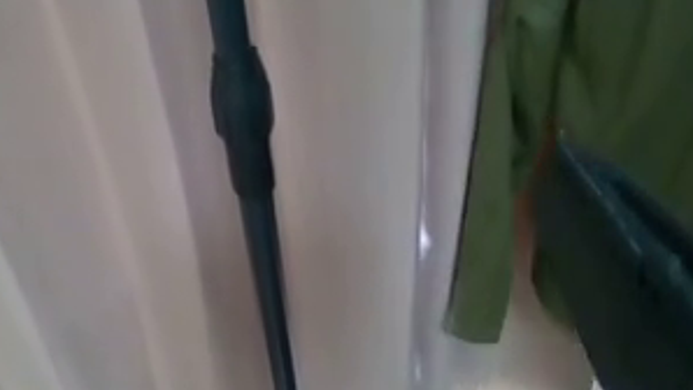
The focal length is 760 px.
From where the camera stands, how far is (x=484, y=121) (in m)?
0.688

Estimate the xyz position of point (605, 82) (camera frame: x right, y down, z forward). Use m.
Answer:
(0.197, -0.088, 0.646)

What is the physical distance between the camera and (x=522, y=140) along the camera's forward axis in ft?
2.335

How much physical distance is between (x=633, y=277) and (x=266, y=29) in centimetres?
53.0

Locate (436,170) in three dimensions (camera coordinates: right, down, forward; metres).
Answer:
(0.077, -0.022, 0.716)

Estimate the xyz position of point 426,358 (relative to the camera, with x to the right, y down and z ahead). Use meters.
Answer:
(0.089, 0.189, 0.916)

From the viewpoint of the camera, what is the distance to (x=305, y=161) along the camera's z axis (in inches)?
28.53

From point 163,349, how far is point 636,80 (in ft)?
1.829

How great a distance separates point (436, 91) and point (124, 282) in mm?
373

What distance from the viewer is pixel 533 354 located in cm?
100.4

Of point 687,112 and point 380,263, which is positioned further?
point 380,263

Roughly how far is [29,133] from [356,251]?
0.347 m

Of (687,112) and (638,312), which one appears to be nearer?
(638,312)

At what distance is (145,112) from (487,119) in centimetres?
29.0

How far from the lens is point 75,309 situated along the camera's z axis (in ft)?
2.480

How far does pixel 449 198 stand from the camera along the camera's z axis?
0.737 m

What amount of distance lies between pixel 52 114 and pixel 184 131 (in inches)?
4.46

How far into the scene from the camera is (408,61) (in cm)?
62.6

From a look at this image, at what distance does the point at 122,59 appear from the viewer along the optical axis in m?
0.575

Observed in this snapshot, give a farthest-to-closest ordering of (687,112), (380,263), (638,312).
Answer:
(380,263) > (687,112) > (638,312)

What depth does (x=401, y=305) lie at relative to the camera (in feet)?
2.725

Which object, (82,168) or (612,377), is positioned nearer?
(612,377)

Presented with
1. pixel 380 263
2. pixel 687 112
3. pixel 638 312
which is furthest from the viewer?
pixel 380 263
